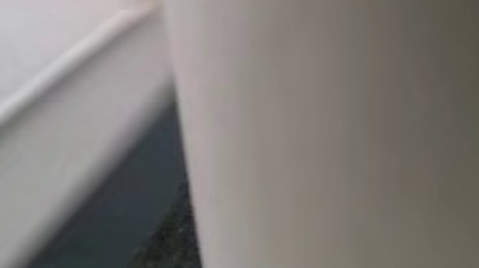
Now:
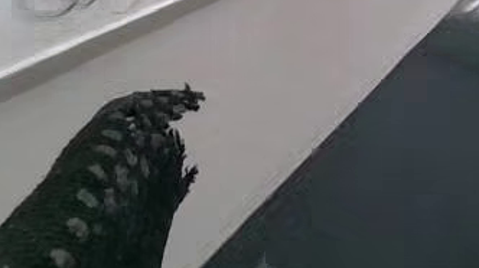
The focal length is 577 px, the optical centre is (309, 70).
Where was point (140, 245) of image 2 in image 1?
on the gripper
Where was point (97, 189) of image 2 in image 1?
on the gripper
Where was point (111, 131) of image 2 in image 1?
on the gripper
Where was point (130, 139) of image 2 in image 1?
on the gripper
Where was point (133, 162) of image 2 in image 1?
on the gripper
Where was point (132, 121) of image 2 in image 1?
on the gripper
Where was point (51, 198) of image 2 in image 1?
on the gripper
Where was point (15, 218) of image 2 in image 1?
on the gripper
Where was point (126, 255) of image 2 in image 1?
on the gripper
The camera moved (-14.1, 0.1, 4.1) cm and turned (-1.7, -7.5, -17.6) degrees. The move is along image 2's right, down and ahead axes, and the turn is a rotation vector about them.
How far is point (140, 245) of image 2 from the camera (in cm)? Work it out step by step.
Match in image 1: it moves with the camera, so can't triangulate
Depth by eye ≈ 7.5 cm
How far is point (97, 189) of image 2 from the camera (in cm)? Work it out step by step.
Match in image 1: it moves with the camera, so can't triangulate
Depth by eye ≈ 6.9 cm
